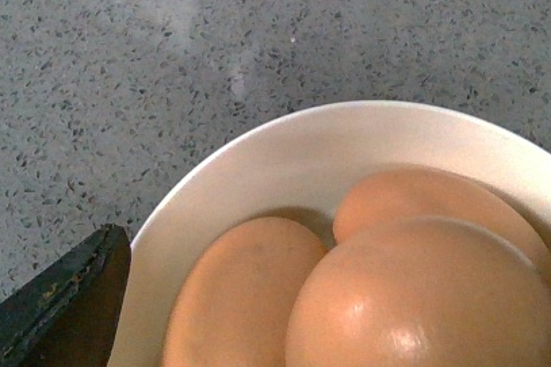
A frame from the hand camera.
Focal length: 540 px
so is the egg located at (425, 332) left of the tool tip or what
No
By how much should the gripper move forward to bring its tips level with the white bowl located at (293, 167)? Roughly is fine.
0.03 meters
